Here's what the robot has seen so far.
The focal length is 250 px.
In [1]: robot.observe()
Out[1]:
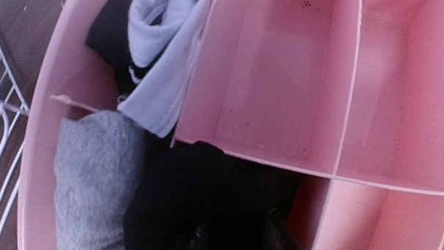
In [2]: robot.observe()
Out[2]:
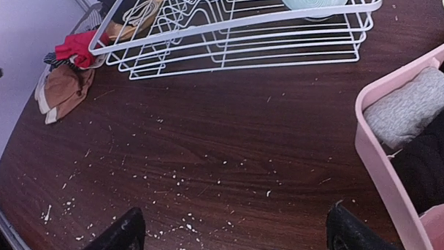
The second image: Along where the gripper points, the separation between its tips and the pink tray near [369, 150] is 0.09 m.
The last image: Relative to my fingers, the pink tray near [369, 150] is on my right.
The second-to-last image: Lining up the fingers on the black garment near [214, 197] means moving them 0.01 m left and 0.03 m up.
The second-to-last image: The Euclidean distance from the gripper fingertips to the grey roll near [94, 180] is 0.06 m.
